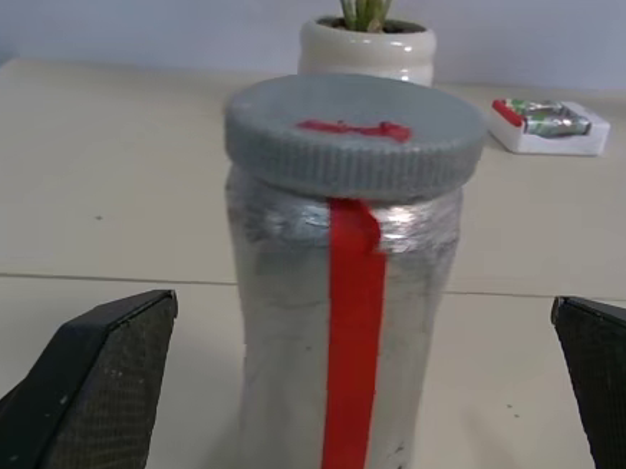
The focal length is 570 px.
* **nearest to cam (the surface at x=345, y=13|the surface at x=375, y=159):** The surface at x=375, y=159
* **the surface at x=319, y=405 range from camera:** 108 mm
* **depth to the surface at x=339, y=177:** 87 mm
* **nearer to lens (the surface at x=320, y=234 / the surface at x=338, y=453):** The surface at x=320, y=234
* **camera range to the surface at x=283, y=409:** 112 mm
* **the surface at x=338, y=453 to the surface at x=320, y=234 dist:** 51 mm
